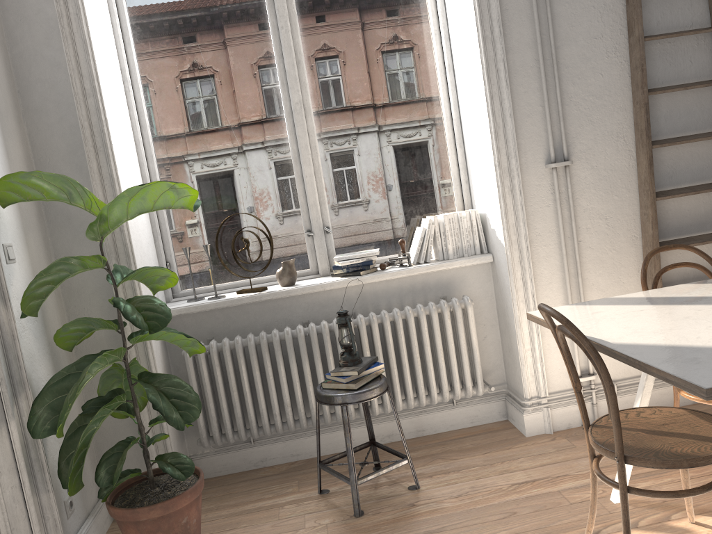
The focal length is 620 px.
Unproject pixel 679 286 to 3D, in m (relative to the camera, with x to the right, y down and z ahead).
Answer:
(1.34, 0.06, 2.55)

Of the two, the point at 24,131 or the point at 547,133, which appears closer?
the point at 24,131

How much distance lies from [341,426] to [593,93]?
7.09ft

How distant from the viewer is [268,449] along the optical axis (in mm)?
3324

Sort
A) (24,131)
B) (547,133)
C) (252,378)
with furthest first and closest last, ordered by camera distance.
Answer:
(252,378) → (547,133) → (24,131)

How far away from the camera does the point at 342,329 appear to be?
9.27 ft

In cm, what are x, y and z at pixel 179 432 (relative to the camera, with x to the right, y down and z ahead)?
(-91, 83, 318)

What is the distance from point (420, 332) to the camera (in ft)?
10.8

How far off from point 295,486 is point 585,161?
2.17 m

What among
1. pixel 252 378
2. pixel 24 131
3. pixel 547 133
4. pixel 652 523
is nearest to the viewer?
pixel 652 523

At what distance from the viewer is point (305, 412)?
3345mm

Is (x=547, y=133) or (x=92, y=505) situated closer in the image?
(x=92, y=505)

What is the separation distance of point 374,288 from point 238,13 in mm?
1657

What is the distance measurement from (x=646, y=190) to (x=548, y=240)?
21.1 inches

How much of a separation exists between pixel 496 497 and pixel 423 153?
1.87 metres

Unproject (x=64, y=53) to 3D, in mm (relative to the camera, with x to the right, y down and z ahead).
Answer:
(-1315, -985, 2781)

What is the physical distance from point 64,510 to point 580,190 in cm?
278

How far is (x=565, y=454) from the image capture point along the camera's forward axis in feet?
9.60

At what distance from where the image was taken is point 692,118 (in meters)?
3.13

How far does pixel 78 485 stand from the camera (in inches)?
93.4

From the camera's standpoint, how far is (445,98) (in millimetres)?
3474

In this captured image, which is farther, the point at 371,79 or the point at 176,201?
the point at 371,79

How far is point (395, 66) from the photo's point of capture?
3.45 meters
